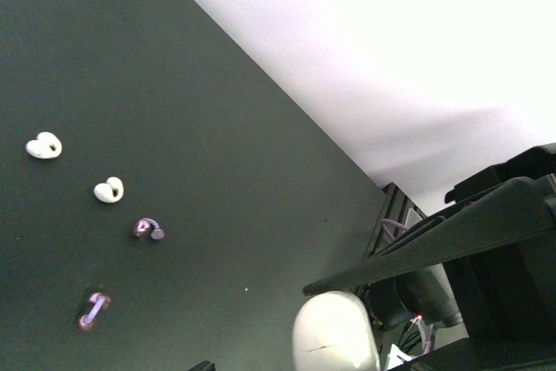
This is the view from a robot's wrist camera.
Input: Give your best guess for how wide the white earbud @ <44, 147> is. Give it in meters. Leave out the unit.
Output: 0.025
